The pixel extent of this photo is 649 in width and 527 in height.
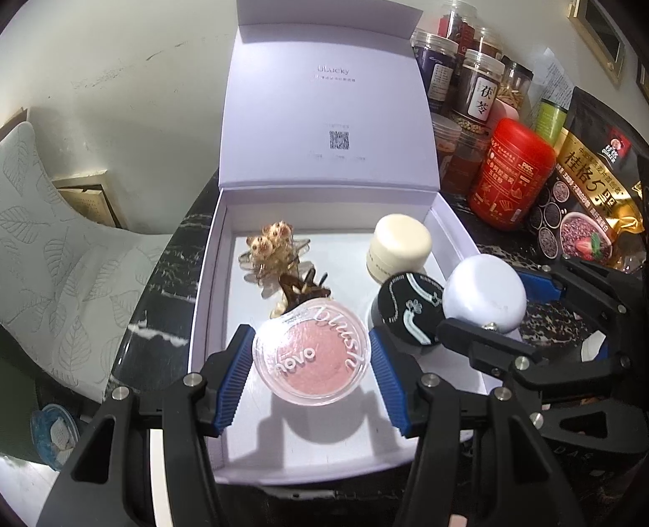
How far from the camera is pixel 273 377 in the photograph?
105 mm

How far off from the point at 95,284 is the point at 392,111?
0.745m

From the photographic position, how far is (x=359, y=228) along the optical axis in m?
0.277

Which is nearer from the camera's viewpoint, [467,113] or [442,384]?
[442,384]

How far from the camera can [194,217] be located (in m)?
0.272

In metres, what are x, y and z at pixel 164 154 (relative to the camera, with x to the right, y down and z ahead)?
(-0.369, -0.254, 0.474)

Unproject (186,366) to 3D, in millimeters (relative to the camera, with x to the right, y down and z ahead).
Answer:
(-106, 80, 167)

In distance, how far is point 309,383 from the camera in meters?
0.106

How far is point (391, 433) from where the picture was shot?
0.151 m

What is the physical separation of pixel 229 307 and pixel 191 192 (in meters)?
0.483

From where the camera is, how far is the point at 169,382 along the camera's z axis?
0.511 feet

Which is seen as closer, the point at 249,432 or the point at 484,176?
the point at 249,432

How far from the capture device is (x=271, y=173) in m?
0.220

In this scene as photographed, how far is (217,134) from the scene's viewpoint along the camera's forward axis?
0.445m

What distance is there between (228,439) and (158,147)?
59.7 centimetres

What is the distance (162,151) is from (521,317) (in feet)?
2.188

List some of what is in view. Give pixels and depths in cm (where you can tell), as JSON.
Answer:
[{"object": "black-and-gold food pouch", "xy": [585, 198]}, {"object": "black round case", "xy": [409, 313], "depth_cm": 18.0}, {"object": "open lavender gift box", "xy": [455, 231], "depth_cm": 23.0}, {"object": "round pink blush compact", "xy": [310, 353], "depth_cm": 11.4}, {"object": "grey leaf-patterned chair", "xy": [40, 252]}, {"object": "cream jar", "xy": [398, 248], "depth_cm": 20.1}]

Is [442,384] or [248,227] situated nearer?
[442,384]
